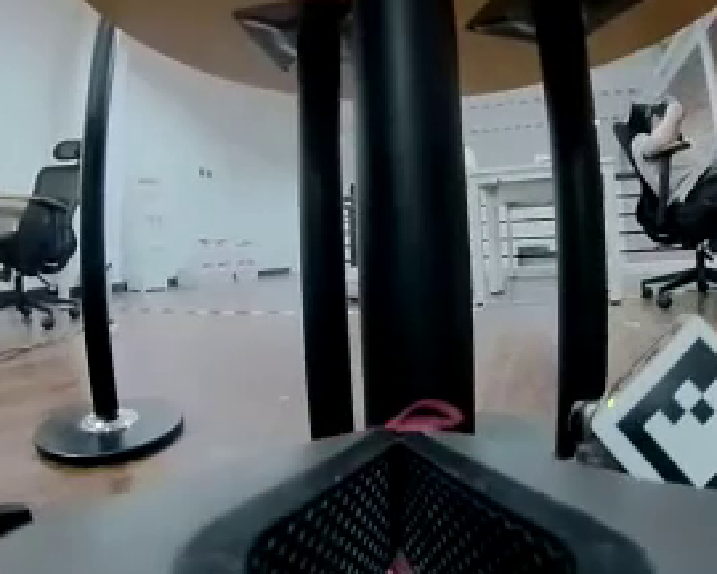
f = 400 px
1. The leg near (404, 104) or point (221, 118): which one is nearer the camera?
leg near (404, 104)
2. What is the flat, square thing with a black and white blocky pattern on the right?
It is a fiducial marker, like an AprilTag or ArUco tag.
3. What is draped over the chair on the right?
A light-coloured garment or piece of fabric.
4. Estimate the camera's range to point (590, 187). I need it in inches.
20.0
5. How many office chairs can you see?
You can see two office chairs.
